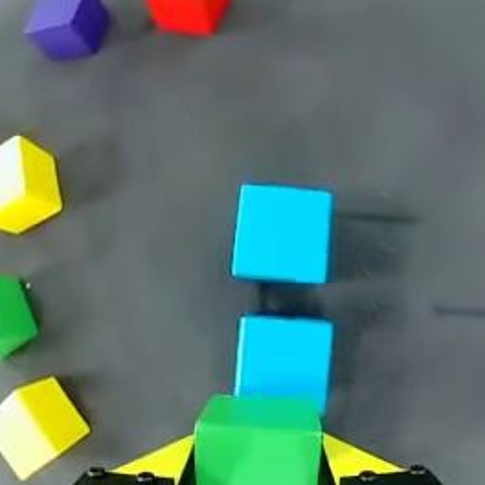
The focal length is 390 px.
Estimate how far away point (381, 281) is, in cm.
14.8
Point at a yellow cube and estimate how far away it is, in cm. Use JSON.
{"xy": [35, 423], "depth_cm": 12.3}
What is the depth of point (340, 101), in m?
0.150
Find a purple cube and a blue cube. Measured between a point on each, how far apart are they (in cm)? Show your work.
Purple cube: pixel (68, 19), depth ≈ 12.8 cm
Blue cube: pixel (285, 221), depth ≈ 12.1 cm
Offset across the image ≈ 14.5 cm
Depth offset = 12.8 - 12.1 = 0.7 cm
Distance = √(offset across the image² + depth offset²) = √(14.5² + 0.7²) = 14.5 cm
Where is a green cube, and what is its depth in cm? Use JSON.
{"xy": [256, 445], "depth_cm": 8.6}
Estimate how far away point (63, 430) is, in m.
0.135
